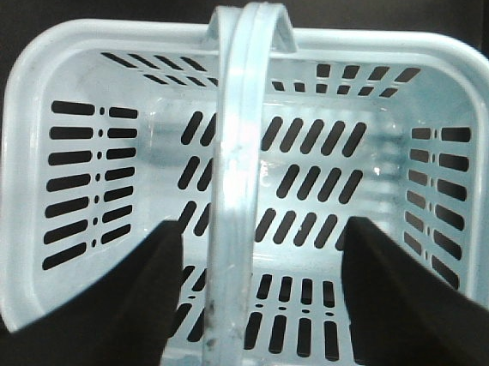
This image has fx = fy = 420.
The left/right displacement of the thin handle @ (236, 127) relative to the tool tip is 0.8 cm to the left.
In the eye-in-hand camera, the up/down gap between the gripper's aim and the thin handle @ (236, 127) is 3.3 cm up.
